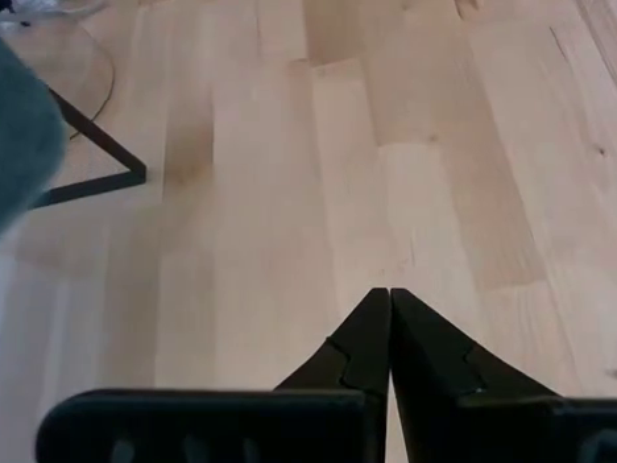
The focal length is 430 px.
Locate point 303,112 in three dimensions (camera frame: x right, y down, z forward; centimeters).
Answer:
(-0.3, -10.4, 37.9)

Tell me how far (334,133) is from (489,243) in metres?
0.156

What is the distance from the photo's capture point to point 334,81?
1.261ft

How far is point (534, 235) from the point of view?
280mm

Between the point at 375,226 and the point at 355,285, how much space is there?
47 millimetres

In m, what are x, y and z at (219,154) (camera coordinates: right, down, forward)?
(-0.077, -0.067, 0.385)

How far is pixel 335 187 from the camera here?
1.113 ft

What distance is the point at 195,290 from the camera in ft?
1.105

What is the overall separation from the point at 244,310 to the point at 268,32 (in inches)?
11.08

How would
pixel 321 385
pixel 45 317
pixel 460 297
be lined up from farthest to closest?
pixel 45 317, pixel 460 297, pixel 321 385

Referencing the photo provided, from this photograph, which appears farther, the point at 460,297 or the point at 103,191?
the point at 103,191

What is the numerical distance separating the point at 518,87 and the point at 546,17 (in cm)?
8.0

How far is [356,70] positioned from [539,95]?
15.6 cm

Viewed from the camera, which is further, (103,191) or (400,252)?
(103,191)

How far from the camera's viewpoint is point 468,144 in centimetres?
32.2

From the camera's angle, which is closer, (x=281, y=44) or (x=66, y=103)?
(x=66, y=103)

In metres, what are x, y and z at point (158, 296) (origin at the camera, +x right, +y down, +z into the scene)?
(-0.116, 0.051, 0.344)

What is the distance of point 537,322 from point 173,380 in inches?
9.92

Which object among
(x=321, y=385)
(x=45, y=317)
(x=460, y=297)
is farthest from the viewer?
(x=45, y=317)

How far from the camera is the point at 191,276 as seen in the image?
343mm

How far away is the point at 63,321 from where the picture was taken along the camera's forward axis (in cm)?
35.9

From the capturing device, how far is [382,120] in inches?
13.88

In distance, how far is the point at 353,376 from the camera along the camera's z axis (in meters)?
0.062
